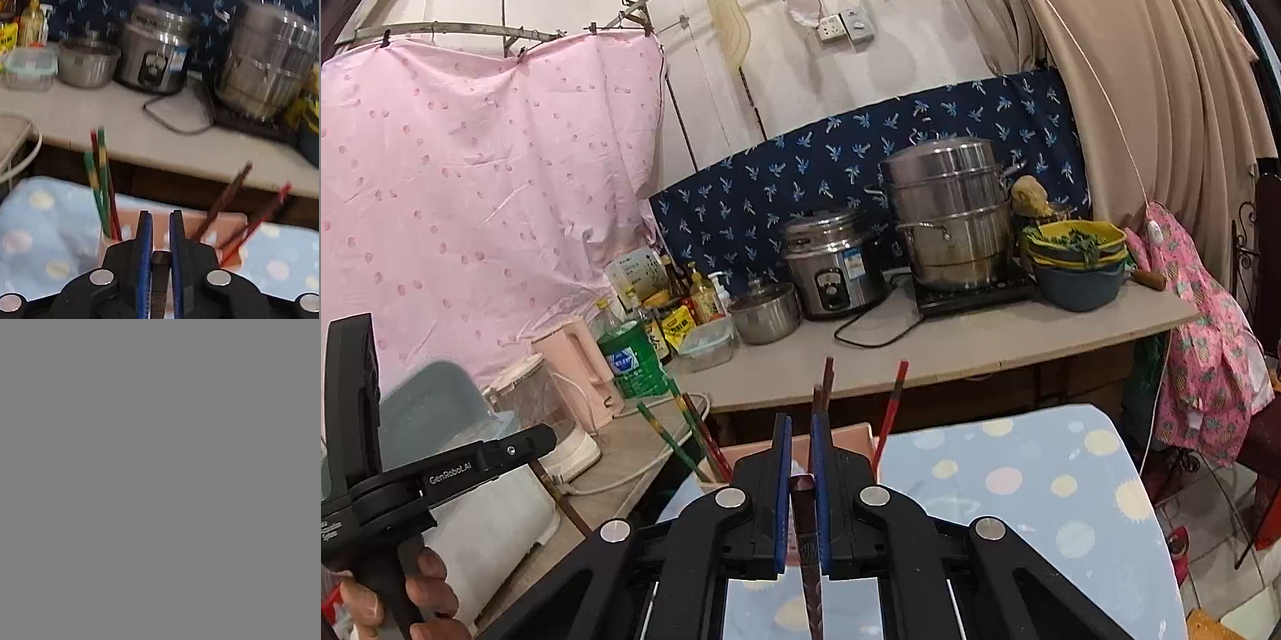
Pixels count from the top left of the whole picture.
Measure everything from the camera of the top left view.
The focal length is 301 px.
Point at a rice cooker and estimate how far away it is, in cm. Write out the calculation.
Pixel: (155, 53)
Edges: (145, 91), (166, 7)
Span in pixels = √((166 − 145)² + (91 − 7)²) = 87 px
True span ≈ 25.2 cm
Depth = focal length × true span ÷ span in pixels = 301 × 25.2 ÷ 87 = 87.2 cm
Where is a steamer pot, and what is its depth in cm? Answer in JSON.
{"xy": [267, 63], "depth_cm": 75.0}
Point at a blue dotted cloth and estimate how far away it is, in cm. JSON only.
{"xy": [43, 230], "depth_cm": 44.9}
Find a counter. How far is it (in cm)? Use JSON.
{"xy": [209, 166], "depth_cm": 67.4}
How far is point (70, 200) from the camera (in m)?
0.523
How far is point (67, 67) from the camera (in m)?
0.798
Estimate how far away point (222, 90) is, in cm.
87.3
